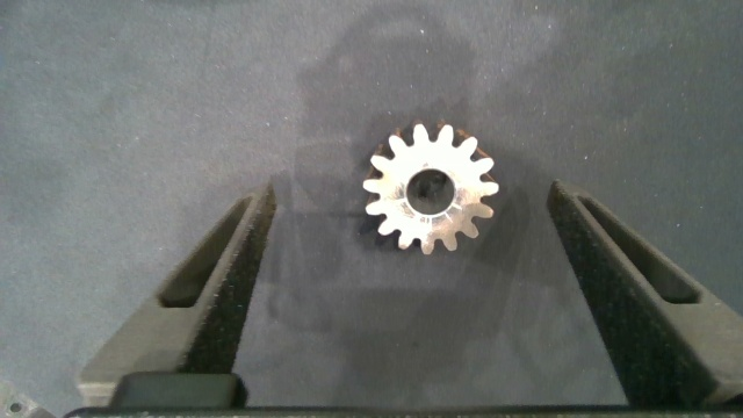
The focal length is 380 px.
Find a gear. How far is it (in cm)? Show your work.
Location: (430, 157)
Edges: (365, 189), (498, 189)
Size in pixels = 498 − 365 = 133 px
Actual size ≈ 4.2 cm
Distance from the camera = focal length × actual size ÷ size in pixels = 380 × 4.2 ÷ 133 = 12.0 cm
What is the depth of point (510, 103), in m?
0.130
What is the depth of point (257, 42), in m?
0.131
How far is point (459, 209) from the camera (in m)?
0.121
